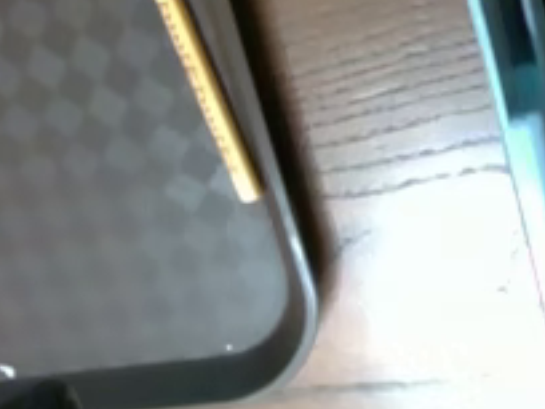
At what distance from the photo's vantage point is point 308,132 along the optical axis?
0.982 ft

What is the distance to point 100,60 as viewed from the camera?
1.025ft

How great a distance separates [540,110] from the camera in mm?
168

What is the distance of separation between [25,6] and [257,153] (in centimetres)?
9.2

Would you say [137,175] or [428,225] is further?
[137,175]

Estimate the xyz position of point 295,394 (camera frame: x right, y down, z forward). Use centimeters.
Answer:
(1.1, 7.2, 34.6)

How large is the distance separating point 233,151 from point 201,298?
2.51 inches

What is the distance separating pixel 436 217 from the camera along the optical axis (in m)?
0.296

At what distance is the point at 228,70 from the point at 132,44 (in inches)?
1.35

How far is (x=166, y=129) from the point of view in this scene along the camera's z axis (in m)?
0.315

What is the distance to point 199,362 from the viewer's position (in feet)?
1.151

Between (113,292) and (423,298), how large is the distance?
0.118m

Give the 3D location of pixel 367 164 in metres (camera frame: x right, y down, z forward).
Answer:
(0.033, -0.014, 0.296)

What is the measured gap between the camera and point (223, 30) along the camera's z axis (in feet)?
0.957

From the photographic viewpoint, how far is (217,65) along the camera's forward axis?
0.298 m

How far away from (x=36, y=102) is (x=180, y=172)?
0.056 meters

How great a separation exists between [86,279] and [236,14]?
12.2 cm

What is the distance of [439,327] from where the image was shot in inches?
12.31

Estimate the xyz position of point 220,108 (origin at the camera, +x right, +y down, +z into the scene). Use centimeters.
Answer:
(-1.6, -3.3, 30.1)
